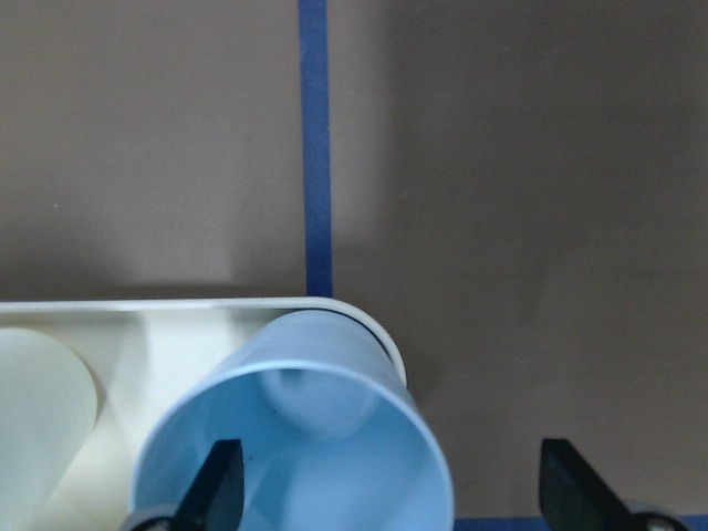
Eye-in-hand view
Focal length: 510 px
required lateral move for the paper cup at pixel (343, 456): left
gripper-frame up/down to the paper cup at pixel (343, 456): 0.018 m down
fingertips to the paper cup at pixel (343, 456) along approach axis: 0.032 m
